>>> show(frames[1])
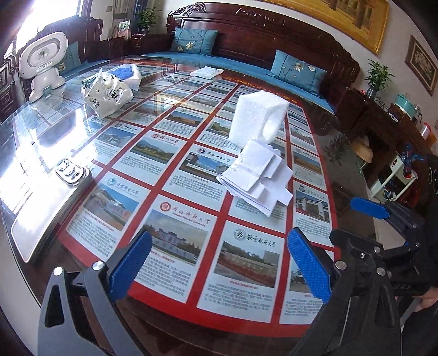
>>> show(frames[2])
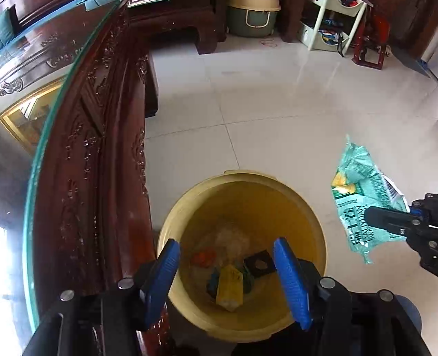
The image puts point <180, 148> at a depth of 719 millimeters.
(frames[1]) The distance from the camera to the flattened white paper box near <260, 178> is 208 millimeters.
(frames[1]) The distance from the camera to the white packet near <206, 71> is 501 millimeters.
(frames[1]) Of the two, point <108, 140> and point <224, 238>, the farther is point <108, 140>.
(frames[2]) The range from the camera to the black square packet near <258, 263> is 508 millimeters.
